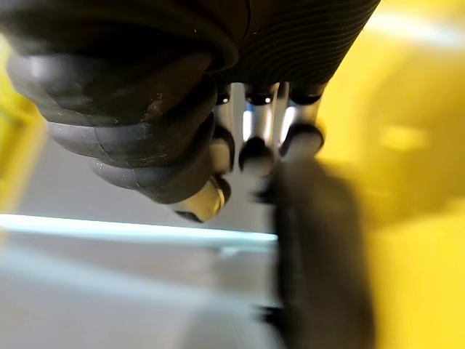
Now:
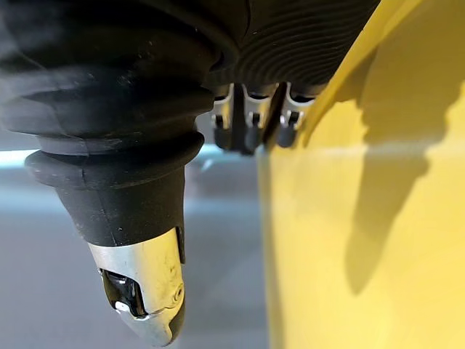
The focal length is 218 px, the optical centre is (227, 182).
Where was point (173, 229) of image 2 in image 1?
on the gripper
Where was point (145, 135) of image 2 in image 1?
on the gripper
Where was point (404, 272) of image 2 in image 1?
out of view
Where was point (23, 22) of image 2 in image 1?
on the gripper
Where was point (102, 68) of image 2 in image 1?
on the gripper
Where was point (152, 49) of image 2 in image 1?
on the gripper
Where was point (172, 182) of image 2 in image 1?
on the gripper
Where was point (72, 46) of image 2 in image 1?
on the gripper
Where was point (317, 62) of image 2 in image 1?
on the gripper
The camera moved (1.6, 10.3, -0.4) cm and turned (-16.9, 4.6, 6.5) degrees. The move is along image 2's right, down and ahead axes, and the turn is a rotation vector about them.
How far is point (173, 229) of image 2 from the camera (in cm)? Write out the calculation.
In image 1: it moves with the camera, so can't triangulate
Depth ≈ 6.8 cm
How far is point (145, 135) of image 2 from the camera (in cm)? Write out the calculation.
In image 1: it moves with the camera, so can't triangulate
Depth ≈ 5.1 cm
